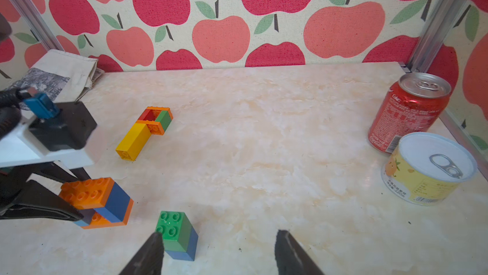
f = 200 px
Put a dot at the midpoint of the orange lego brick @ (87, 194) and the green brick @ (174, 224): is the orange lego brick @ (87, 194) to the dot's left or right? Return JSON.

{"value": "left"}

To check whether a tray fits between them, you run a ruler from the green brick @ (174, 224) toward the orange lego brick @ (87, 194). Which way in the picture does it point, right or left? Return JSON.

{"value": "left"}

If you push the yellow brick @ (137, 136) sideways from its left side, as seen from the camera, does it move toward the gripper or away from the gripper? Return JSON.

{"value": "toward the gripper"}

